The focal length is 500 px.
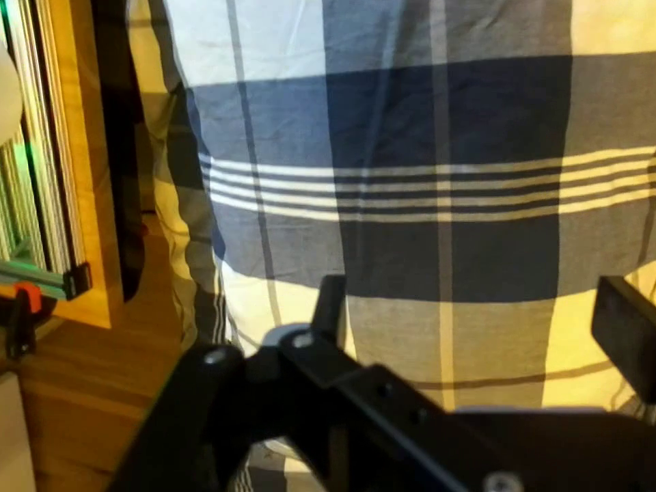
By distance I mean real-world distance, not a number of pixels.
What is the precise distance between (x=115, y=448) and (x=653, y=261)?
2152 mm

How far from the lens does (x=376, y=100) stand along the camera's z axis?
312 millimetres

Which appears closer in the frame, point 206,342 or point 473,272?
point 473,272

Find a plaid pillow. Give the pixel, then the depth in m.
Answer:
(454, 252), 0.329 m

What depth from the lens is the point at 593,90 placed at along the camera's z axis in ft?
0.921

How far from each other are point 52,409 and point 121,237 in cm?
171.8

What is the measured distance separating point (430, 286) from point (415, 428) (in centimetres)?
26.9

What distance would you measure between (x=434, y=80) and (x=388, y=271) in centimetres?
13.2

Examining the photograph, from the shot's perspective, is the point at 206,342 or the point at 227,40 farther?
the point at 206,342

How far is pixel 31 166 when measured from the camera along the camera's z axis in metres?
0.583

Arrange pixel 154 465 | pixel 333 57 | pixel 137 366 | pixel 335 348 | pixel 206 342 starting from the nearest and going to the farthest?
1. pixel 154 465
2. pixel 335 348
3. pixel 333 57
4. pixel 206 342
5. pixel 137 366

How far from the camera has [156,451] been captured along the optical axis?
0.284 ft

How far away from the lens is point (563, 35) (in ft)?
0.892

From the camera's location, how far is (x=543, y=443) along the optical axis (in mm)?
85

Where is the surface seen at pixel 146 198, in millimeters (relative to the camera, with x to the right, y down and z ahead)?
(-267, -71, 773)

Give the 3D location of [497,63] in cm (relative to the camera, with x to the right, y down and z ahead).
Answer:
(9.8, -10.6, 28.4)

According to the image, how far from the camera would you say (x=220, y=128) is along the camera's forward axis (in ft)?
1.228

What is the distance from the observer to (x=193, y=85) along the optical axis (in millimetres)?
369
